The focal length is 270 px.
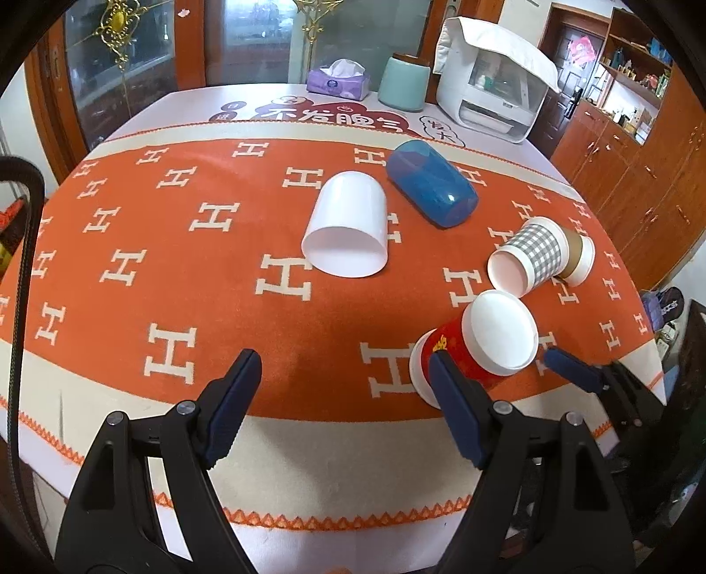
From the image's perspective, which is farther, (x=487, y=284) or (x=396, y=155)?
(x=396, y=155)

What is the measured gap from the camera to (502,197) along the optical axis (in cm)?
38.2

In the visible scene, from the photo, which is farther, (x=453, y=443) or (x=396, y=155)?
(x=396, y=155)

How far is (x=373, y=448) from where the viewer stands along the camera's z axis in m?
0.16

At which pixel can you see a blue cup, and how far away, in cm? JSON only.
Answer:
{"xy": [433, 183], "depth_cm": 27.7}

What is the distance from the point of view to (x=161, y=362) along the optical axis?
17.0cm

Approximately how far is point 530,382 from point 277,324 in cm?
23.9

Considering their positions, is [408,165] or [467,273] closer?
[467,273]

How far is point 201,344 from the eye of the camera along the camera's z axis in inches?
7.32

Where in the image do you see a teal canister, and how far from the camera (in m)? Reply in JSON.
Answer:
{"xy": [403, 83], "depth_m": 0.498}

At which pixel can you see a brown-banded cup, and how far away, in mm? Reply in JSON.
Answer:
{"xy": [578, 258], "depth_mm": 245}

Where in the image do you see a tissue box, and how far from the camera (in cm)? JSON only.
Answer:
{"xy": [337, 81], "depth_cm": 51.4}

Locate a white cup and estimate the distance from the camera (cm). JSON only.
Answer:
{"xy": [348, 225], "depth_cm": 20.1}

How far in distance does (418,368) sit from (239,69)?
860mm

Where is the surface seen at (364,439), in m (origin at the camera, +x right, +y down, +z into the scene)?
(0.012, 0.112, 0.165)

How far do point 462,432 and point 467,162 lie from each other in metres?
0.48

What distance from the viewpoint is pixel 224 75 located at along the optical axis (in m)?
0.58

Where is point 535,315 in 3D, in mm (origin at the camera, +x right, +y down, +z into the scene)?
(213, 42, 251)

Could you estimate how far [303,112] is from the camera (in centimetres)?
46.5

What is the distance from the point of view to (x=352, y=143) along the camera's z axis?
0.40 meters

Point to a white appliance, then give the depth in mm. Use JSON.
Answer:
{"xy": [495, 88], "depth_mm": 471}

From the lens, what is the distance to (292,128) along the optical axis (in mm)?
411

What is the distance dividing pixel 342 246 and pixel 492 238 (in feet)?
0.70
